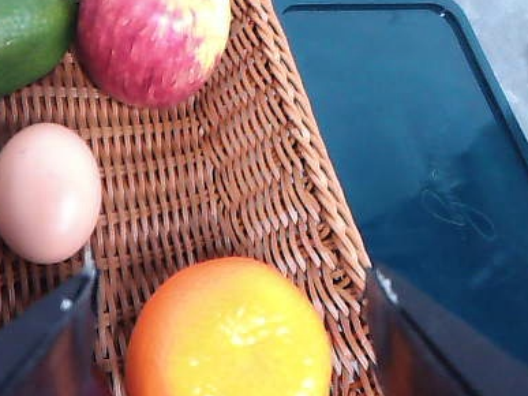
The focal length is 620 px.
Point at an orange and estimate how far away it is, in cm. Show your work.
Location: (228, 351)
Opposite edges: (127, 360), (330, 360)
Apparent size = 330 − 127 = 203 px
Physical size ≈ 7.5 cm
Depth = focal length × physical size ÷ apparent size = 620 × 7.5 ÷ 203 = 22.9 cm
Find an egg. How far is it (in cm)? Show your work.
Location: (47, 191)
Opposite edges: (46, 123), (46, 262)
Apparent size = 262 − 123 = 139 px
Physical size ≈ 5.7 cm
Depth = focal length × physical size ÷ apparent size = 620 × 5.7 ÷ 139 = 25.4 cm
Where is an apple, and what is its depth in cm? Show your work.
Location: (153, 30)
Opposite edges: (80, 15), (227, 36)
Apparent size = √((227 − 80)² + (36 − 15)²) = 148 px
Physical size ≈ 6.7 cm
Depth = focal length × physical size ÷ apparent size = 620 × 6.7 ÷ 148 = 28.1 cm
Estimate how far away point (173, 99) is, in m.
0.297
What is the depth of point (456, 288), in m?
0.345
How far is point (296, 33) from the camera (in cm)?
39.6
